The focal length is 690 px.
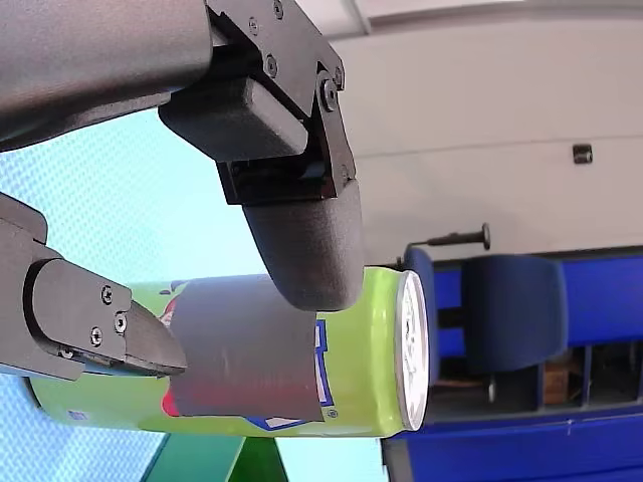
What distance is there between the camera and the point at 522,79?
2.234 m

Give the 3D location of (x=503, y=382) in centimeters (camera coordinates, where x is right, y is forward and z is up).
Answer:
(119.2, 328.2, -55.0)

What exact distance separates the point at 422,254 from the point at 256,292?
207.4cm

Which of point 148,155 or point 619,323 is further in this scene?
point 619,323

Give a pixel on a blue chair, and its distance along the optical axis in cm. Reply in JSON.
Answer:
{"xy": [507, 312], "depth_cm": 233.6}

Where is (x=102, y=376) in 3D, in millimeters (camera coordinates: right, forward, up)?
(-58, 224, -34)

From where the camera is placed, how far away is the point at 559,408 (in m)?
2.987

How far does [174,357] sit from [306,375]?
0.131ft

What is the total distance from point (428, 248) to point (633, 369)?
4.659 feet

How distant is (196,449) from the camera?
32.1 centimetres

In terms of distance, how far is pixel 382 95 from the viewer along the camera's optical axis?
2441 millimetres

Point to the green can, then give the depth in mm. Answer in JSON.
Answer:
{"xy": [352, 373], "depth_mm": 194}

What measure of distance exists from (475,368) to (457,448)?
0.981m

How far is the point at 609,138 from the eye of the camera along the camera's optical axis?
221.8cm

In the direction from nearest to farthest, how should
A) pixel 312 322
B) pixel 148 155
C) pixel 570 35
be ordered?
pixel 312 322 < pixel 148 155 < pixel 570 35

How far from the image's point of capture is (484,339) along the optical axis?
237.0cm

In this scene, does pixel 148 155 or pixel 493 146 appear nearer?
pixel 148 155

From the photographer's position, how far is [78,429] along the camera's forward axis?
0.873 ft

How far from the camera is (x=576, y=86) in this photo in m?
2.172
